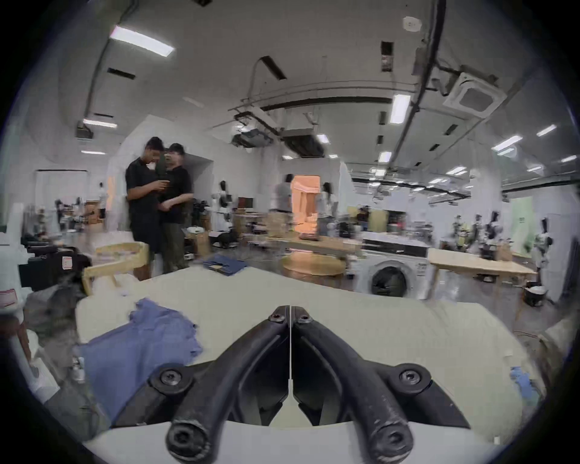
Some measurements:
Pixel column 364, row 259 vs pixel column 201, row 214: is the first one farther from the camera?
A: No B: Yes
A
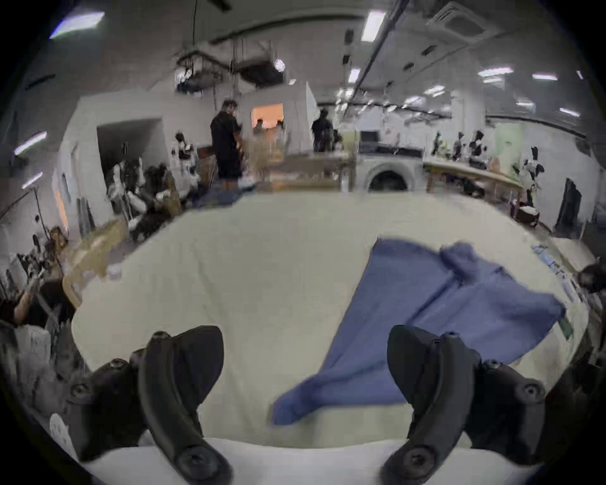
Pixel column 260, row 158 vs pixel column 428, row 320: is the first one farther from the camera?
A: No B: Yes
B
